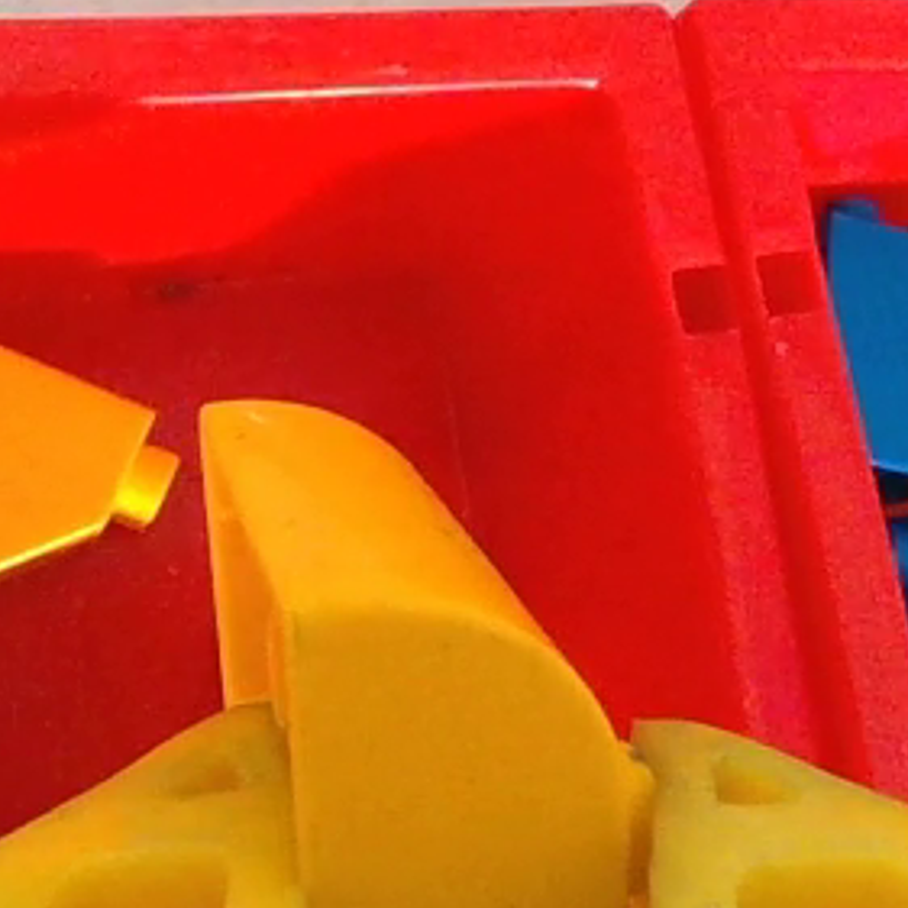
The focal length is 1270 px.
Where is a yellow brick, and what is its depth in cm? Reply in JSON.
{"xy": [399, 673], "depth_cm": 6.7}
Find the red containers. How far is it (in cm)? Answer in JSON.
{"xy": [686, 92], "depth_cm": 14.5}
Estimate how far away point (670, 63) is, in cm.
14.2
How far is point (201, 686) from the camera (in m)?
0.184
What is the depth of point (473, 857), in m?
0.068
